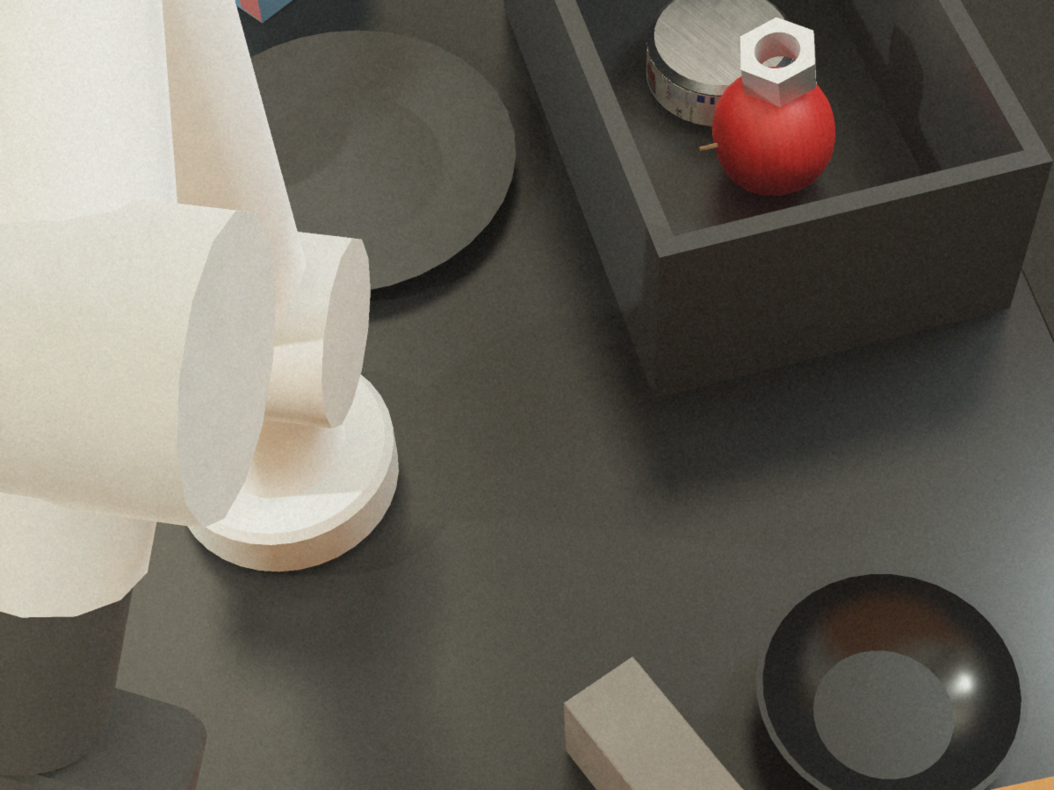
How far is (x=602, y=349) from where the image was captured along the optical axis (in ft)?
3.344

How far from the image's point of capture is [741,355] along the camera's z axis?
3.249ft

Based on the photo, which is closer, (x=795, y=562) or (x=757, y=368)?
(x=795, y=562)

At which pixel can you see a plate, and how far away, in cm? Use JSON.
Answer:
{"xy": [386, 145], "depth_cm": 110.0}

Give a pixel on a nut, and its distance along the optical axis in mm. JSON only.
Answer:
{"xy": [781, 79], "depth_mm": 997}

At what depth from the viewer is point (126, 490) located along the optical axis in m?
0.494

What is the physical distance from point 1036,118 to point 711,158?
99.4 cm

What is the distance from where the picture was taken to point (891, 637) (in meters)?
0.910

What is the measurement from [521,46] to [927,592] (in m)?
0.429

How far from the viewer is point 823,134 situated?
102.5 cm

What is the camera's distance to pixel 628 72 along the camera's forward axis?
3.695 ft

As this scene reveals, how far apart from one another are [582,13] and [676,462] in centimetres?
32.1

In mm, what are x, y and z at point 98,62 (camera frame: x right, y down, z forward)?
(-113, -88, 505)

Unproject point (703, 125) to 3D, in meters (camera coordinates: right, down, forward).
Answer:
(0.101, -0.154, 1.095)

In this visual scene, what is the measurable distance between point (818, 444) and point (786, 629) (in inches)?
4.93

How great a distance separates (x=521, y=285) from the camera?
104.5 cm

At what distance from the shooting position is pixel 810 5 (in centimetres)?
115.1

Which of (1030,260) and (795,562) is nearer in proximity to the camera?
(795,562)

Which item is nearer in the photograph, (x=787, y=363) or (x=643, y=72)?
(x=787, y=363)
